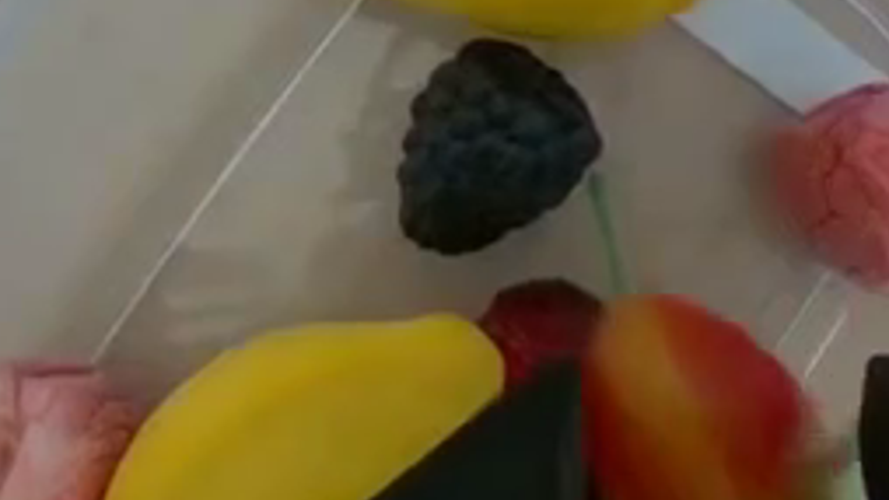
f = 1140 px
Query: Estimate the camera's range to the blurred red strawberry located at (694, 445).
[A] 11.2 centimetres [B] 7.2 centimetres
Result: [A] 11.2 centimetres
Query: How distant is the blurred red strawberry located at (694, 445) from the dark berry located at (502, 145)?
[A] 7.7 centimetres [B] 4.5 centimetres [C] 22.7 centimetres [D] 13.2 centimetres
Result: [B] 4.5 centimetres
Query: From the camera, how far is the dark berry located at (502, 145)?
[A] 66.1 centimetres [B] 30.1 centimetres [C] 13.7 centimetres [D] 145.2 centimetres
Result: [C] 13.7 centimetres
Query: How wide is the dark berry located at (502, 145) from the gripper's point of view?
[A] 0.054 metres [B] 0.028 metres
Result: [B] 0.028 metres
